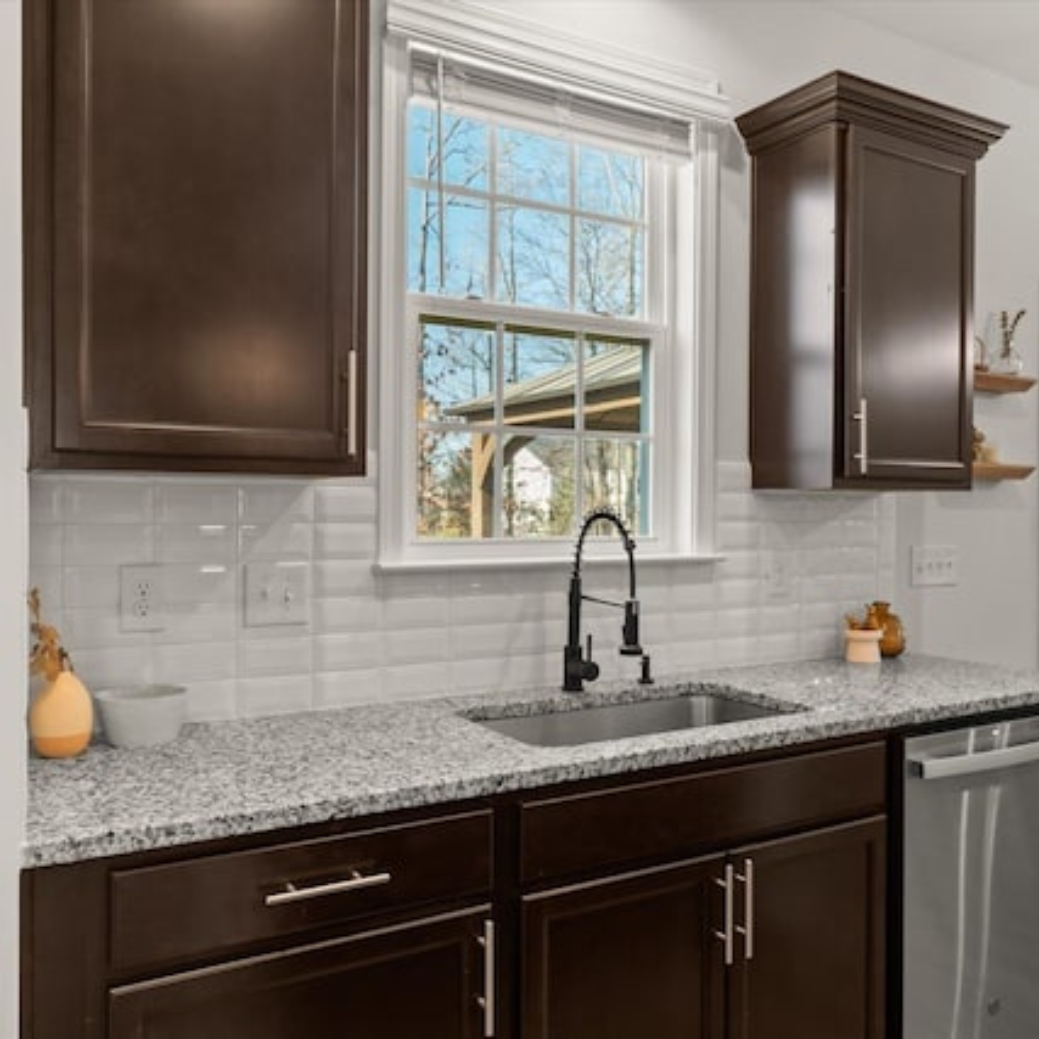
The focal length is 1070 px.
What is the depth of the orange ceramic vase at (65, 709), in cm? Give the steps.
Opposite edges: (62, 670), (62, 758)
Actual size ≈ 15.2 cm
Size in the image = 758 - 670 = 88 px
Depth = focal length · actual size / size in the image = 1070 · 15.2 / 88 = 184.8 cm
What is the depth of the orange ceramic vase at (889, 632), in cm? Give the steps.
Opposite edges: (877, 600), (897, 657)
Actual size ≈ 17.3 cm
Size in the image = √((897 - 877)² + (657 - 600)²) = 60 px
Depth = focal length · actual size / size in the image = 1070 · 17.3 / 60 = 308.5 cm
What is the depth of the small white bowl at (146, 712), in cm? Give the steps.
Opposite edges: (96, 712), (186, 712)
Actual size ≈ 16.4 cm
Size in the image = 186 - 96 = 90 px
Depth = focal length · actual size / size in the image = 1070 · 16.4 / 90 = 195.0 cm
